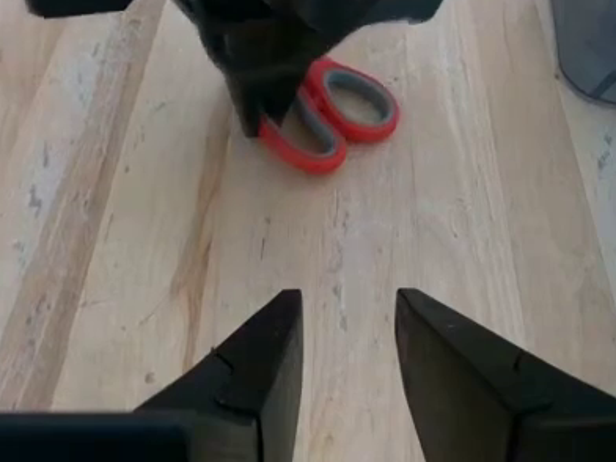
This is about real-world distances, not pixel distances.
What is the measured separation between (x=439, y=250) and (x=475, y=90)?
0.110 m

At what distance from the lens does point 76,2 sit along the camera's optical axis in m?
0.147

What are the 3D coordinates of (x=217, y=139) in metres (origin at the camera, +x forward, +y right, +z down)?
(0.245, -0.044, -0.045)

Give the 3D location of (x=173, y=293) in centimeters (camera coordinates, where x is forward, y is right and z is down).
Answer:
(20.6, -5.5, 2.5)

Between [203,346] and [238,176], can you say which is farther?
[238,176]

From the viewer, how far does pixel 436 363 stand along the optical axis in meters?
0.082

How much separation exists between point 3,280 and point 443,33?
0.271m

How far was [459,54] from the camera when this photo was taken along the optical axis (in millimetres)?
303

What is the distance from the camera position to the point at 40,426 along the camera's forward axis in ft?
0.114

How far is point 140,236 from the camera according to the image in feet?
0.705

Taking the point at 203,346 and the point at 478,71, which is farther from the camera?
the point at 478,71

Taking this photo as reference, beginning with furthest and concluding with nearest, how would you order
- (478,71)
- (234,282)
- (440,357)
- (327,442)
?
(478,71) → (234,282) → (327,442) → (440,357)

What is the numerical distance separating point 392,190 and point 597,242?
0.106m

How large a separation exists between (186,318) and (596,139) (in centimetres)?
24.5

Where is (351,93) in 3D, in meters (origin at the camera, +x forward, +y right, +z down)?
(0.274, 0.023, -0.074)

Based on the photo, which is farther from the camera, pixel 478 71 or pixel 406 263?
pixel 478 71

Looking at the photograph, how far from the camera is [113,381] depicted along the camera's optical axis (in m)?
0.187

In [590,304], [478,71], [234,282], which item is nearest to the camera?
[234,282]

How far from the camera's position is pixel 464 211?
250mm

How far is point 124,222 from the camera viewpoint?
0.217 m

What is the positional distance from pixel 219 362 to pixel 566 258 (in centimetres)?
22.3

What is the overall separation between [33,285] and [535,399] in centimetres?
19.2

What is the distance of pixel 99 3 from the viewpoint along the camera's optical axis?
5.90 inches
